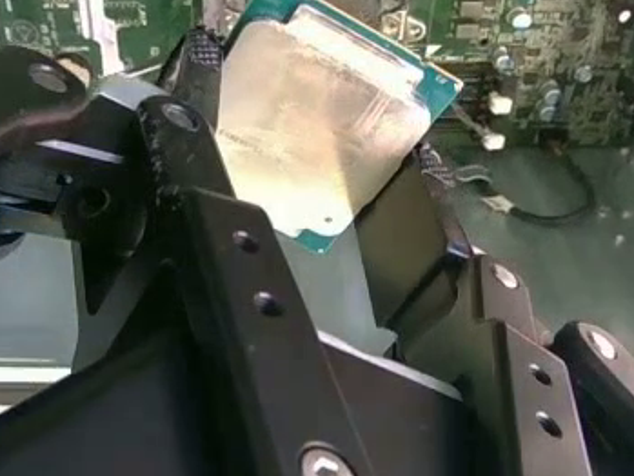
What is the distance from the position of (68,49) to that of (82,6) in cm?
2.5

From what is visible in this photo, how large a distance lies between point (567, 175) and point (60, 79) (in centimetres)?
29.7

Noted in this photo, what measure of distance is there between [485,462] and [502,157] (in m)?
0.296

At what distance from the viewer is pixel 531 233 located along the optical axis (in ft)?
1.066

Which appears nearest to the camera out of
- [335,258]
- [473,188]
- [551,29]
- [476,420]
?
[476,420]

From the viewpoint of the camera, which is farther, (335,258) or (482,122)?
(482,122)

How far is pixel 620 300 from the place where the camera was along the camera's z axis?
0.962 feet

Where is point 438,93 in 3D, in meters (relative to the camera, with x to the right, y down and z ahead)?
(0.024, -0.028, 0.141)

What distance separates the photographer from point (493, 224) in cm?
33.1

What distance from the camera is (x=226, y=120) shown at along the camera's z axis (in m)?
0.141

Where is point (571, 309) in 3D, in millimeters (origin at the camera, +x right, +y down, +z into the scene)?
(97, 27, 290)

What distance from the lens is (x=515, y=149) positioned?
0.368m

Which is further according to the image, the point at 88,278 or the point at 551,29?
the point at 551,29

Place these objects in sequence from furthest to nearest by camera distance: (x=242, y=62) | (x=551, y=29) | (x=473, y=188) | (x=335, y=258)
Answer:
(x=473, y=188) > (x=551, y=29) > (x=335, y=258) > (x=242, y=62)

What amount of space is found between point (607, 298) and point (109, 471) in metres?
0.267

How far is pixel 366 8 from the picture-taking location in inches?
12.27

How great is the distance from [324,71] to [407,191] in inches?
1.15

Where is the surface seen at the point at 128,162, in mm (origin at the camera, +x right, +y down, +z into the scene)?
(-28, -11, 105)

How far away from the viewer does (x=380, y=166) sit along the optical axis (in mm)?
149

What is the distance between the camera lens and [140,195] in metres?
0.103

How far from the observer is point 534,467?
80mm

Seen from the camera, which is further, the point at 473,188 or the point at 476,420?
the point at 473,188

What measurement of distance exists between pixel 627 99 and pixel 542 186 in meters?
0.056
